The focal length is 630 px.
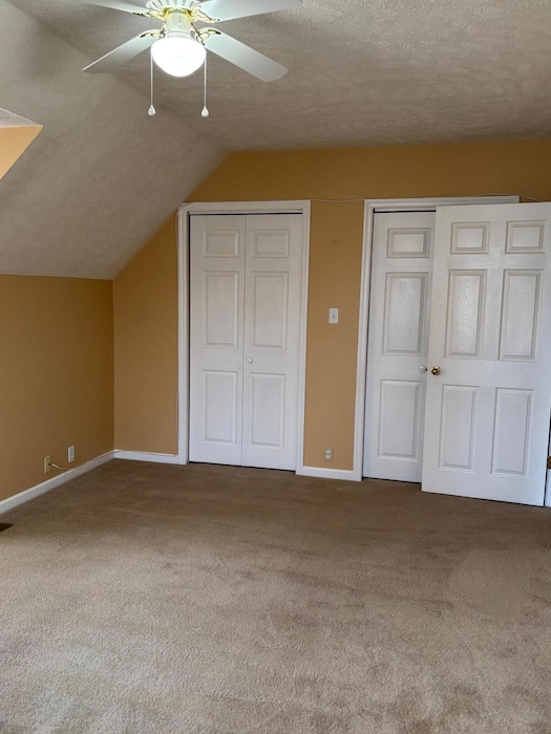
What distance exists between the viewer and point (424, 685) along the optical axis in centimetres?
227

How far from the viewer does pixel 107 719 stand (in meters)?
2.03

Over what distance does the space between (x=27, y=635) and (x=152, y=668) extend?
578mm

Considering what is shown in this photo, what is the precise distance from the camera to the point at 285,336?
16.0 ft

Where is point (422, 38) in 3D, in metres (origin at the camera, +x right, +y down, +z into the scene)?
(0.61, -1.36, 2.69)

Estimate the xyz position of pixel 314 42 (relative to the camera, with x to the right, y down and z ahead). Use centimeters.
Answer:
(16, -137, 273)

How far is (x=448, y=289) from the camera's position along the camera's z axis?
14.3ft

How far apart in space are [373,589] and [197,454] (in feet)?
8.02

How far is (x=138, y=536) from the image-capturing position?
3.58 metres

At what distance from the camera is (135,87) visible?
129 inches

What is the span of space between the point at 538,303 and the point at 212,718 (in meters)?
3.28

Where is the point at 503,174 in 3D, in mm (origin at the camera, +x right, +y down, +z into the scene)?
(1547, -1308, 4396)

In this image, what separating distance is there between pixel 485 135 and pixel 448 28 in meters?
1.76

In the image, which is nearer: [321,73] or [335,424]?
[321,73]

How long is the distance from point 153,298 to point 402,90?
8.26ft

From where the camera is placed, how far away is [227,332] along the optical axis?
5.01 meters

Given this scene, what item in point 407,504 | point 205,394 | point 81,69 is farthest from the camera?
point 205,394

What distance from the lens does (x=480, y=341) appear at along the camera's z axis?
4.33 meters

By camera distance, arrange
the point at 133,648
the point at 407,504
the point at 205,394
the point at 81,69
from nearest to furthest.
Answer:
the point at 133,648
the point at 81,69
the point at 407,504
the point at 205,394

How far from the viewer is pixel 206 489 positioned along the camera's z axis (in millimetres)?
4487

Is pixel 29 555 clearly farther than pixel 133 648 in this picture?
Yes

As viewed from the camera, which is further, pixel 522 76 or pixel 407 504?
pixel 407 504

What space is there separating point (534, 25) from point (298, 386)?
9.51ft
